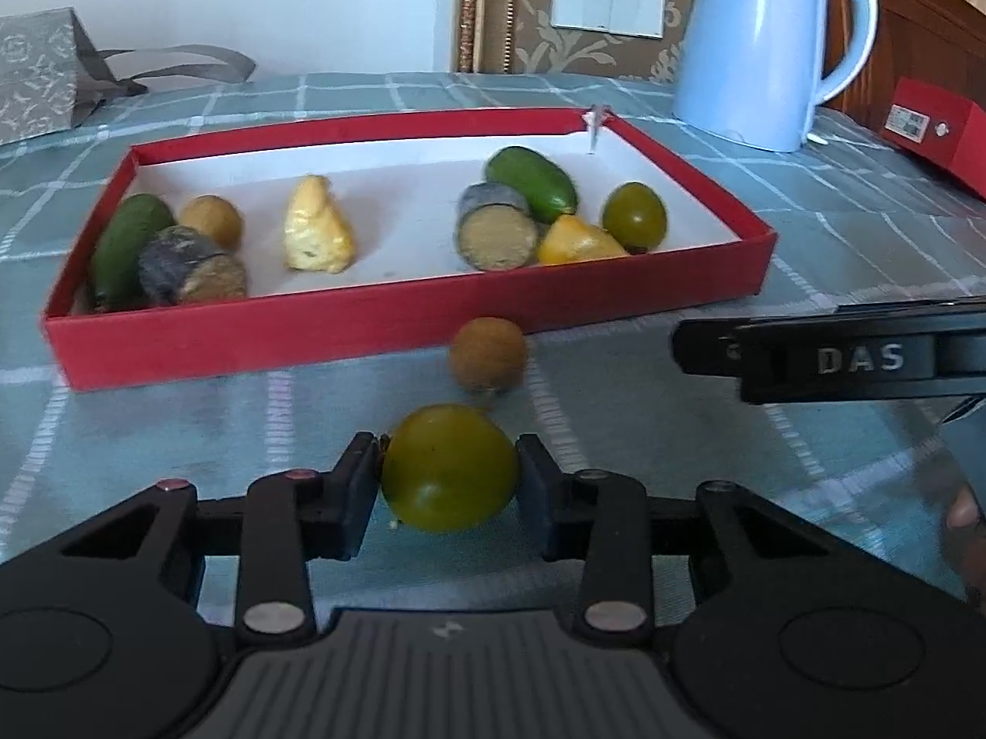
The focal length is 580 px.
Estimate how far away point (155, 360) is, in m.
0.19
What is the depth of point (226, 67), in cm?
56.5
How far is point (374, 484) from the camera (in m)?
0.13
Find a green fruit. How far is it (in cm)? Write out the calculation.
Pixel: (450, 468)
Opposite edges: (449, 404), (449, 531)
Span in the image = 531 - 404 = 127 px
Real span ≈ 3.1 cm
Distance from the camera = focal length · real span / span in the image = 580 · 3.1 / 127 = 14.2 cm
